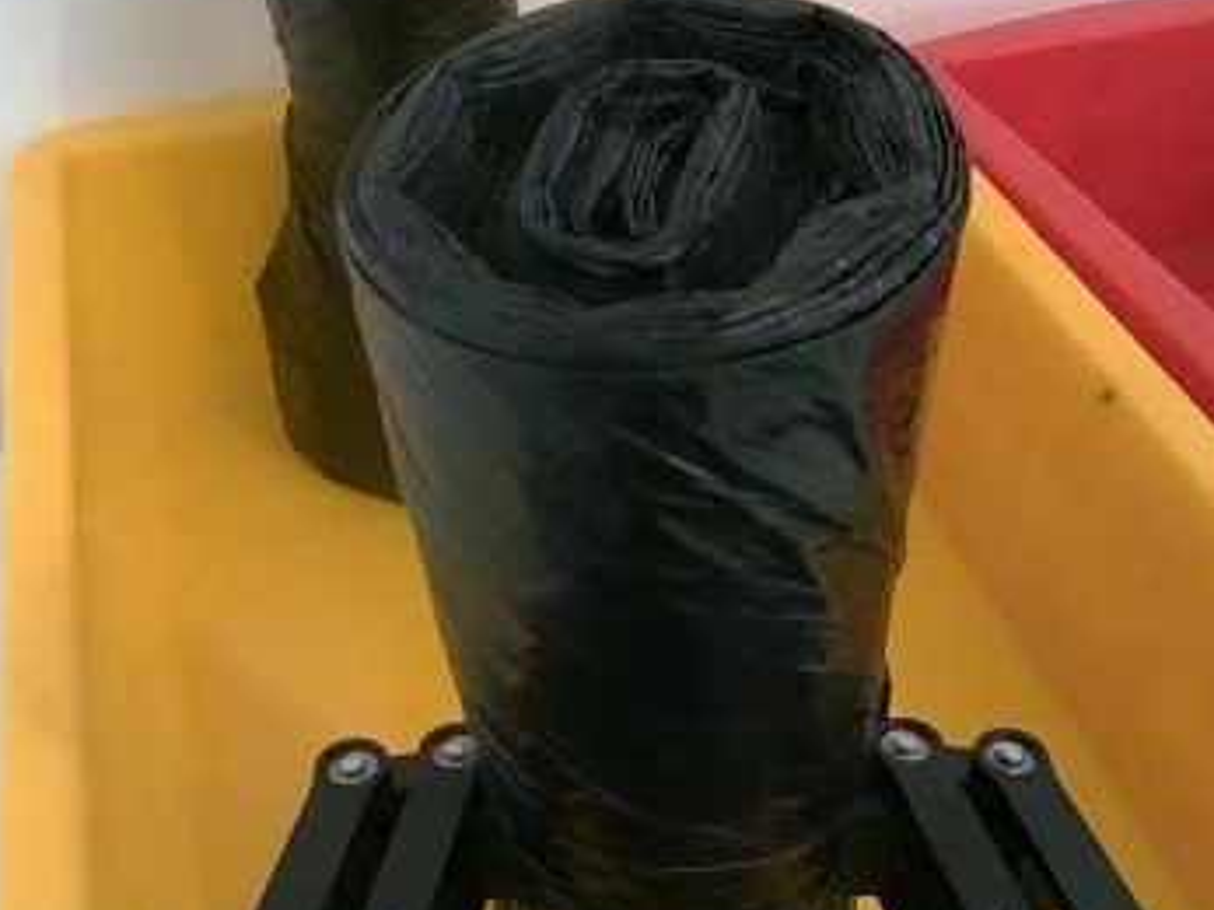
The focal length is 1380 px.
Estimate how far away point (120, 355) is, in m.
0.288
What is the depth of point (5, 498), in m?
0.199
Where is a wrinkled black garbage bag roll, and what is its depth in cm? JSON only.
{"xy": [669, 365], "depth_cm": 8.7}
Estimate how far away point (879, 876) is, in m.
0.146
